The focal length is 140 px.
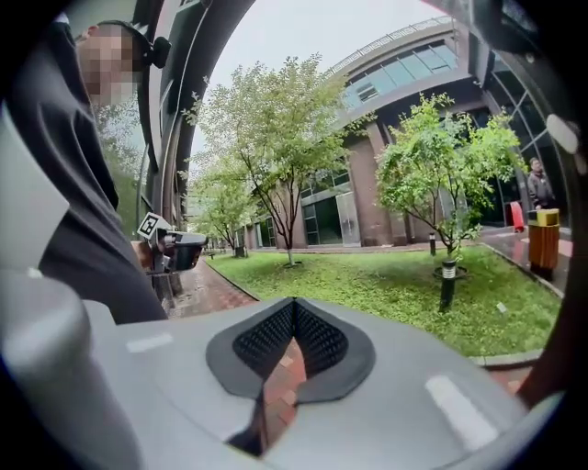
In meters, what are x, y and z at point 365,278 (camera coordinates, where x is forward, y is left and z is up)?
(2.415, -1.353, -0.925)

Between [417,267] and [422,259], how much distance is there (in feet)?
2.075

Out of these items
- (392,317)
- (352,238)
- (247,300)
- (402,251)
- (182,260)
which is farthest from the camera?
(352,238)

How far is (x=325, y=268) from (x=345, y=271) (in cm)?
64.1

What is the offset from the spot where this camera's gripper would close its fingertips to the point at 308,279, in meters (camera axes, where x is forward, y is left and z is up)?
(2.837, -0.305, -1.028)

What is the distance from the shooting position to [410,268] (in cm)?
227.5

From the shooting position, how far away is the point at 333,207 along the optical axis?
7017mm

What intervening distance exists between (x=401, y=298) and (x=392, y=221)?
172.64 inches

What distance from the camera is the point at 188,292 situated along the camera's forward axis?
283.6 cm

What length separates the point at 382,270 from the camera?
260.6 centimetres

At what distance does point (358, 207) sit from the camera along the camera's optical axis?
19.722ft

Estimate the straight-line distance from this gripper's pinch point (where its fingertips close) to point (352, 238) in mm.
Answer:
6812

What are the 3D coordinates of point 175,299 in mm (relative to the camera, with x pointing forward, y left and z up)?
(2369, 2686, -1570)

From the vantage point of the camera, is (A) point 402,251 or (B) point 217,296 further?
(A) point 402,251

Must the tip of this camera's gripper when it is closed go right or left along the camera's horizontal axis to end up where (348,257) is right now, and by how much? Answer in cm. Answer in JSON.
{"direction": "right", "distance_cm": 177.4}

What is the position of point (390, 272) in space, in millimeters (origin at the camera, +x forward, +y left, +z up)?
(2380, -1919, -833)

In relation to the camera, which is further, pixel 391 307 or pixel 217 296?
pixel 217 296

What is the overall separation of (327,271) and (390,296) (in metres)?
1.816

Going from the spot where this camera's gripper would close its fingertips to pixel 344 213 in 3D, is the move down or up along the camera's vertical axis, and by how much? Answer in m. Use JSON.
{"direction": "up", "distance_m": 0.898}

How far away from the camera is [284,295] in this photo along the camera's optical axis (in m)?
2.333

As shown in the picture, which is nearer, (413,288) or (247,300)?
(413,288)

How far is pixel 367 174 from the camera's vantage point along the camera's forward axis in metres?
5.574

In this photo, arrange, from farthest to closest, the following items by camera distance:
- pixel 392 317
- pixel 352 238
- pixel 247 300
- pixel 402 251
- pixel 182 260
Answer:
pixel 352 238, pixel 402 251, pixel 247 300, pixel 392 317, pixel 182 260

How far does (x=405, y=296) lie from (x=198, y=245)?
221.6 cm

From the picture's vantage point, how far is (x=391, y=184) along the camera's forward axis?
206.1cm

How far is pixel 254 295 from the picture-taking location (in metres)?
2.496

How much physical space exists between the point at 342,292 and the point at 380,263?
167.3 cm
